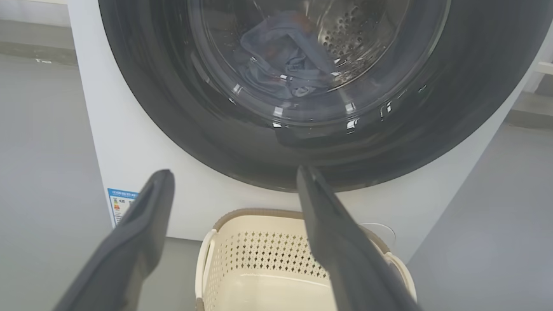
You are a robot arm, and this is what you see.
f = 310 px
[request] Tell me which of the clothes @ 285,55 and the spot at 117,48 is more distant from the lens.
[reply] The clothes @ 285,55 is further.
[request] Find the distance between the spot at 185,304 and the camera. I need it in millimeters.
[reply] About 537 mm from the camera.
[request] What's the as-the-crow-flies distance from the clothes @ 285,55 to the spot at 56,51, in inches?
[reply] Approximately 42.7 in.
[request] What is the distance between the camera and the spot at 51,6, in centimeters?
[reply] About 116.5 cm from the camera.
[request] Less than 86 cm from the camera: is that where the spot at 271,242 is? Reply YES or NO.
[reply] YES.
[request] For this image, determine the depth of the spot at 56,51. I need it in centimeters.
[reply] Looks like 109.6 cm.
